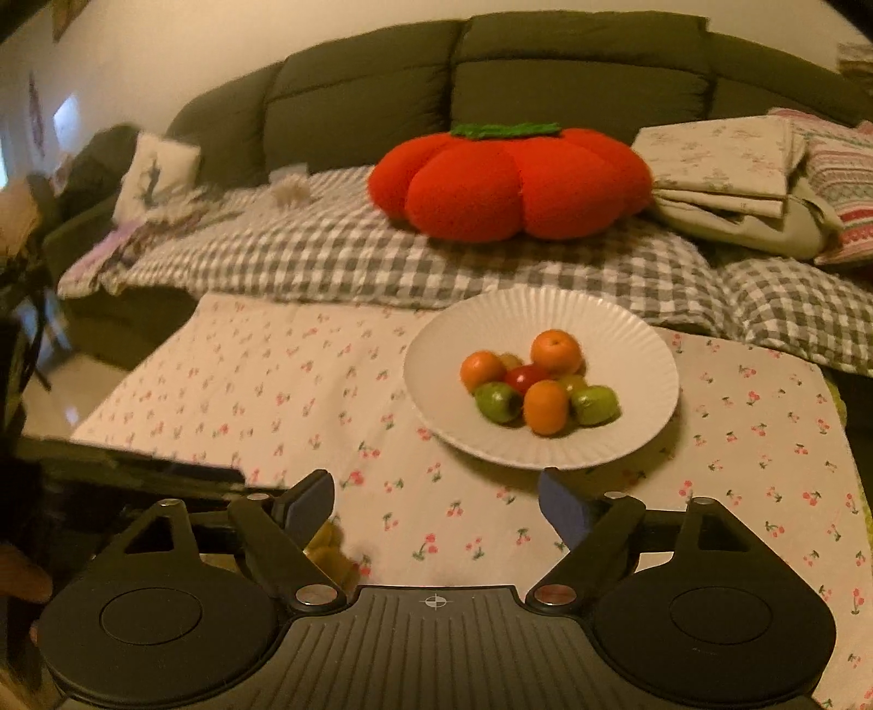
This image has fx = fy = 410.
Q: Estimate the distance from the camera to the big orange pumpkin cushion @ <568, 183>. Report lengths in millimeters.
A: about 358 millimeters
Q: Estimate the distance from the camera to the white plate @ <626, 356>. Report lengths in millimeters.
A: about 312 millimeters
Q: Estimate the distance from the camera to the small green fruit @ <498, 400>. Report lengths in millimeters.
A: about 275 millimeters
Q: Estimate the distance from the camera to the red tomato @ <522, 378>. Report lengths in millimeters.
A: about 292 millimeters
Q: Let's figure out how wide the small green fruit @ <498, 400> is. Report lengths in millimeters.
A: about 34 millimeters
